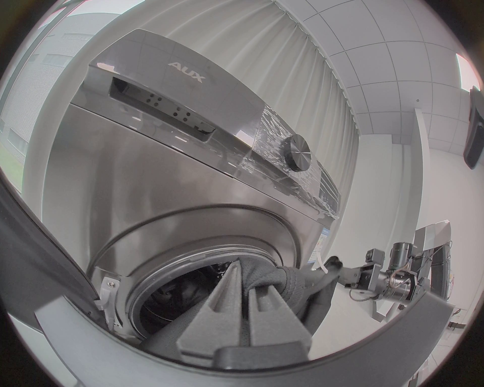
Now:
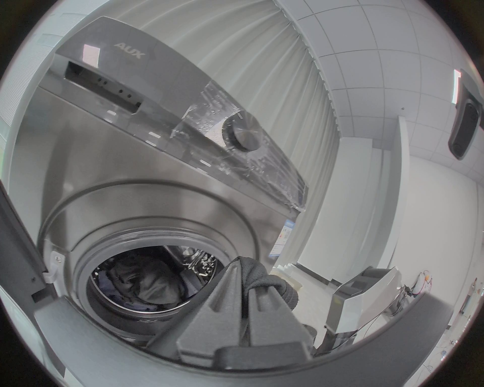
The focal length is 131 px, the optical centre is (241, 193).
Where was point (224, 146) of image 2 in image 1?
[282, 169]
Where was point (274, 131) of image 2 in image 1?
hidden
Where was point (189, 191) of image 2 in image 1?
[250, 211]
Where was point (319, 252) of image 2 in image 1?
[343, 256]
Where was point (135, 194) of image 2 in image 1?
[205, 219]
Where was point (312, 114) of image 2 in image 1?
[331, 115]
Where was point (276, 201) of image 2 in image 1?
[317, 212]
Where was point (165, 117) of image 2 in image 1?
[236, 145]
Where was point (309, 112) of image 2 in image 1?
[327, 113]
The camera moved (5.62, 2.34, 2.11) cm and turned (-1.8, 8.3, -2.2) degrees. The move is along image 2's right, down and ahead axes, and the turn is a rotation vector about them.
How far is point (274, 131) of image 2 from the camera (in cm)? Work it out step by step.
In image 1: hidden, so can't triangulate
Estimated depth: about 97.4 cm
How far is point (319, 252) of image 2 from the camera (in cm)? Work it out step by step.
In image 1: (343, 256)
Lens distortion: too large to triangulate
Estimated depth: about 198.4 cm
